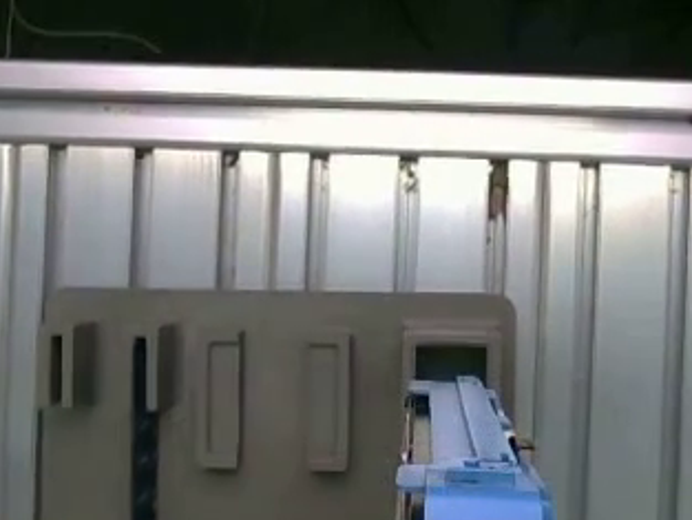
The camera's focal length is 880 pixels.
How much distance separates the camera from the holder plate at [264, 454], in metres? Approximately 0.386 m.
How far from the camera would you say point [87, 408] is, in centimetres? Approximately 39.7 cm.
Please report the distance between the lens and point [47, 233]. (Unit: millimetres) Approximately 408 mm.
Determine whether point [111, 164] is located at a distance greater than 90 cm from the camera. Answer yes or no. No.
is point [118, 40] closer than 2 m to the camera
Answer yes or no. Yes.
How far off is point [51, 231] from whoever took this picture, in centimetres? Approximately 40.9 cm.
